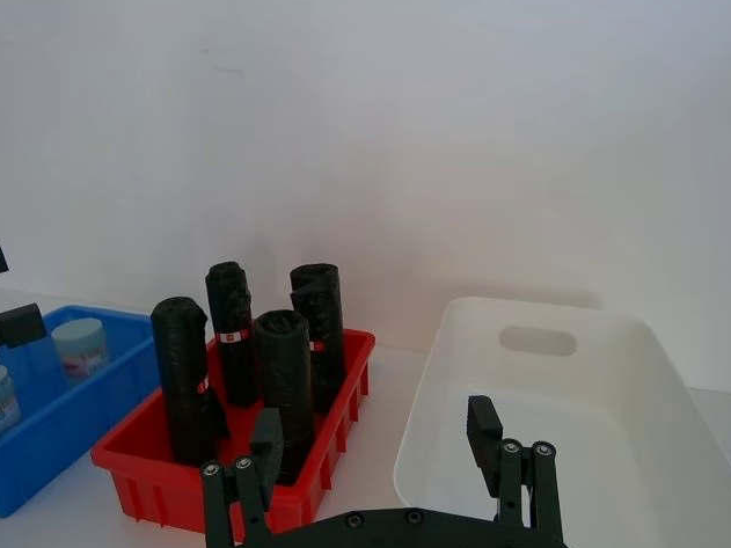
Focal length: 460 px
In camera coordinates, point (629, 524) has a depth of 0.36 metres.
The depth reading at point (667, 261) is 0.49 metres.
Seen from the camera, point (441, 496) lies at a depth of 0.39 metres.
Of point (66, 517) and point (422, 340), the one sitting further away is point (422, 340).
